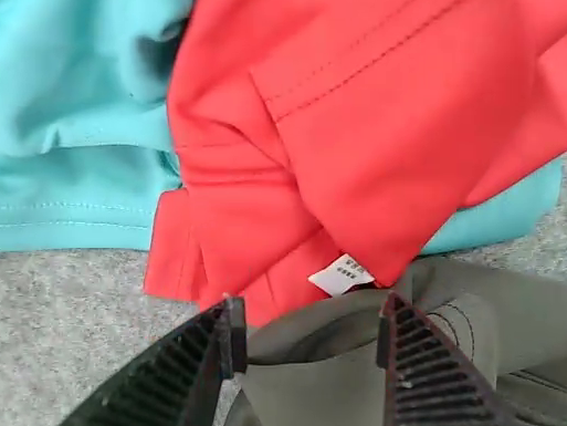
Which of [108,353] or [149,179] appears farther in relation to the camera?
[108,353]

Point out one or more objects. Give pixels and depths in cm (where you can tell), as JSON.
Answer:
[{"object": "olive shirt", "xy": [368, 407]}, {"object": "red shirt", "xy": [368, 108], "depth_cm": 13.4}, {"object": "teal shirt", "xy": [49, 108], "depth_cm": 14.9}]

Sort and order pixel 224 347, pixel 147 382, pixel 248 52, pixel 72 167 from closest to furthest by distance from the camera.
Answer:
1. pixel 147 382
2. pixel 224 347
3. pixel 248 52
4. pixel 72 167

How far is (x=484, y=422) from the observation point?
0.277 ft

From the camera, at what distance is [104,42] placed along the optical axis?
0.473 ft

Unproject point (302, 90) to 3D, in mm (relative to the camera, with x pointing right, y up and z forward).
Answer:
(5, 35, 143)

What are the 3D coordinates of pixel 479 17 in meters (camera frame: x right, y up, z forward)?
(0.044, 0.044, 0.115)

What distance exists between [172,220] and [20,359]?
9.9 centimetres

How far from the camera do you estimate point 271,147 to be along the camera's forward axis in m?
0.158

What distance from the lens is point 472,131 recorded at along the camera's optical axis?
0.134m

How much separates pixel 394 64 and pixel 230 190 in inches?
2.51

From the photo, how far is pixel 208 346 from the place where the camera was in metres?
0.110

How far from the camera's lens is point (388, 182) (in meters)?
0.142

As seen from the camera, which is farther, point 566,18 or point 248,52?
point 248,52

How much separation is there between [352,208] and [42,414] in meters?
0.163

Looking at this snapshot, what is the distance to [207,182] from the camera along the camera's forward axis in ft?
0.529

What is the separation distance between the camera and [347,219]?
5.80 inches

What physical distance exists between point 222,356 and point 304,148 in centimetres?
6.3
